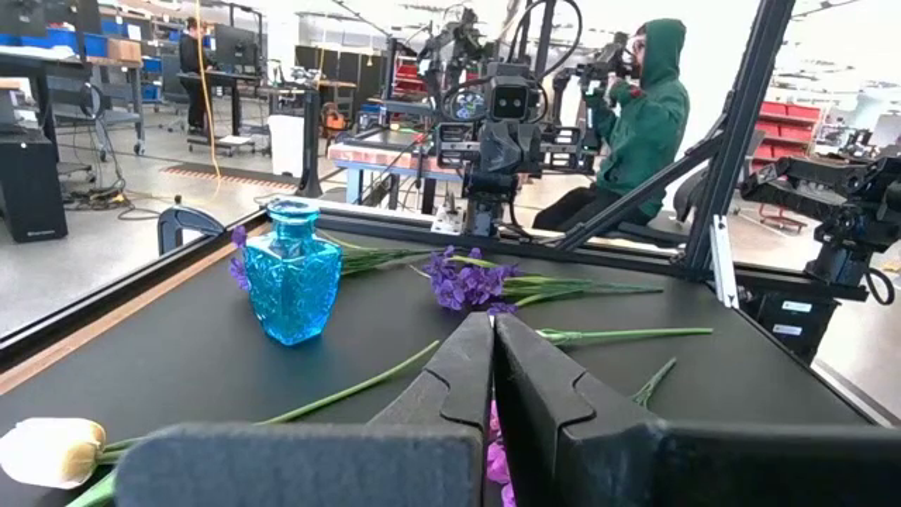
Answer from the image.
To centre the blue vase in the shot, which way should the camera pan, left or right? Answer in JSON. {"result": "left"}
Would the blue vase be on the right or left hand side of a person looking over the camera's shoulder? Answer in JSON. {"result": "left"}
